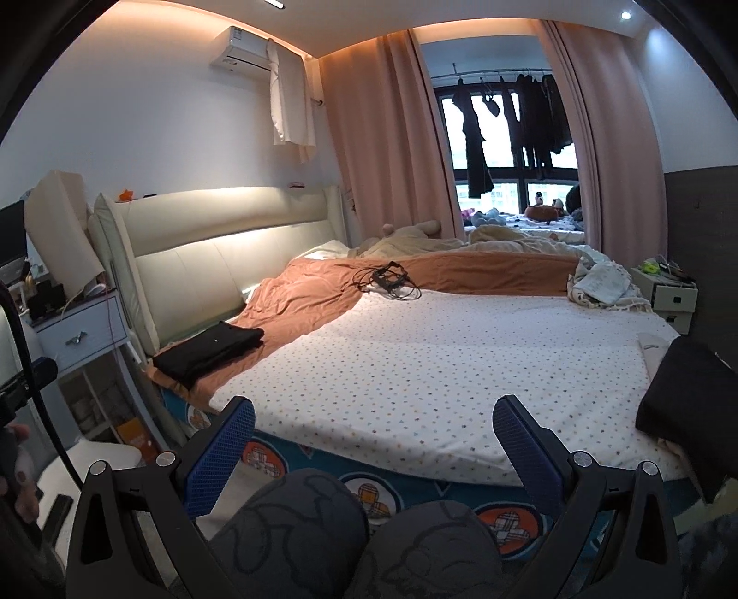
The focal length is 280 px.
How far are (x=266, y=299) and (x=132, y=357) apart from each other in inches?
26.11

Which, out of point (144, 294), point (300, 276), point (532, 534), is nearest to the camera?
point (532, 534)

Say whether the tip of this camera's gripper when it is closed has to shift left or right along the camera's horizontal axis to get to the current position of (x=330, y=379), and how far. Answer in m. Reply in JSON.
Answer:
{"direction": "left", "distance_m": 0.095}

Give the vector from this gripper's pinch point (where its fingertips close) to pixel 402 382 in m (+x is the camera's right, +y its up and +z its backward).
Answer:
(0.057, -0.089, -0.429)

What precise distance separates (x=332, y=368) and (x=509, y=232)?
1.228m

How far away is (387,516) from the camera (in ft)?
1.524

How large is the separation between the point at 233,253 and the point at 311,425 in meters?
1.133

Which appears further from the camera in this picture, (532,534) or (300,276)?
(300,276)

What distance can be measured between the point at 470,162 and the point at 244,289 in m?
1.940

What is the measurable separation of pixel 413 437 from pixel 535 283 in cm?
93.9

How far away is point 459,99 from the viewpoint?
177.3 cm

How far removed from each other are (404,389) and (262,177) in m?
1.681

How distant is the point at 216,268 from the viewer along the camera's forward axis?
1.176 metres

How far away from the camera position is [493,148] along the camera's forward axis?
7.300ft

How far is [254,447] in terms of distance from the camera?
0.573 meters

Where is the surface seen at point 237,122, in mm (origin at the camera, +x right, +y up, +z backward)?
(-845, 1221, -1304)

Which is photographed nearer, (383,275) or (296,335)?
(296,335)

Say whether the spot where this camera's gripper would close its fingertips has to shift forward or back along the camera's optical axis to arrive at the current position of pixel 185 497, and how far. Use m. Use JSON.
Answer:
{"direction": "back", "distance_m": 0.074}

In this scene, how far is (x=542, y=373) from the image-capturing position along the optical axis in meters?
0.499

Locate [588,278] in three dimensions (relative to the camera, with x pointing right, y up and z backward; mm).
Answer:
(843, 162, -879)

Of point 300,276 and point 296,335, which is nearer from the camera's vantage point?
point 296,335

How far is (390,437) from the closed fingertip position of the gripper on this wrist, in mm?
320

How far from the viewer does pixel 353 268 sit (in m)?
1.356

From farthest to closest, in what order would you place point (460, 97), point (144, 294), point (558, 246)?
1. point (460, 97)
2. point (558, 246)
3. point (144, 294)

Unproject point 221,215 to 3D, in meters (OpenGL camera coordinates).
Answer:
(-0.763, 0.521, -1.218)

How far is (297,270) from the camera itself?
1525 millimetres

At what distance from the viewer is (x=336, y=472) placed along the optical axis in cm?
49.4
